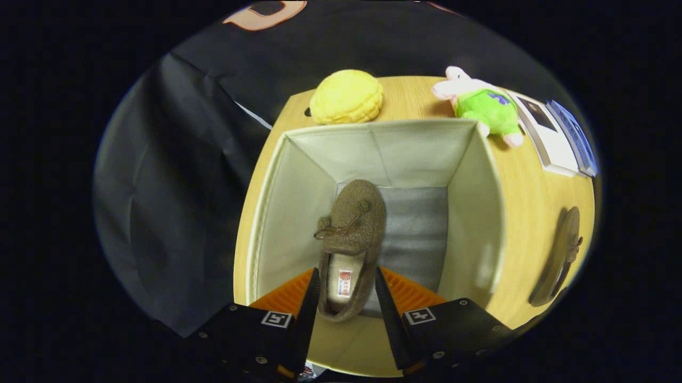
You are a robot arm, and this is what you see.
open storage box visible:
Y.
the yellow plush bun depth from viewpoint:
26.1 cm.
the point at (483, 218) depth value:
11.3 cm.
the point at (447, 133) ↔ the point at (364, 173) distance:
13.2 cm.
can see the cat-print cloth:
N.
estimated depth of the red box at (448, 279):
No red box in this image.
